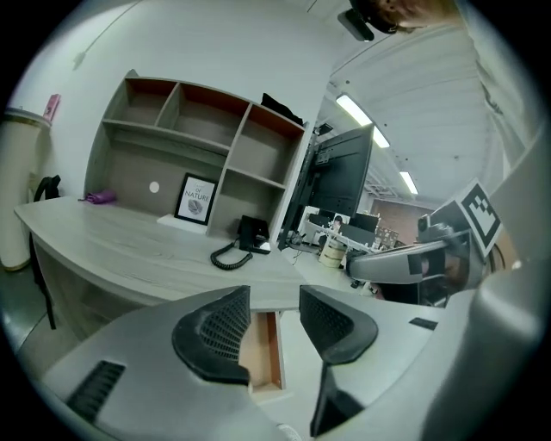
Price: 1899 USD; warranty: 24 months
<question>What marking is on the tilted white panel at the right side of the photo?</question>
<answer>It has a black-and-white blocky square pattern.</answer>
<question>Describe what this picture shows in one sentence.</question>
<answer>A wide-angle view past a gripper's jaws shows a pale desk with a shelf unit, a framed picture, a black telephone and an open drawer, with more equipment in the room behind.</answer>
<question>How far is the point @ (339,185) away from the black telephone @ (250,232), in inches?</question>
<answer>28.2 inches.</answer>
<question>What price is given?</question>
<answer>1899 USD</answer>
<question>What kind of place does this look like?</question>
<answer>An office or lab</answer>
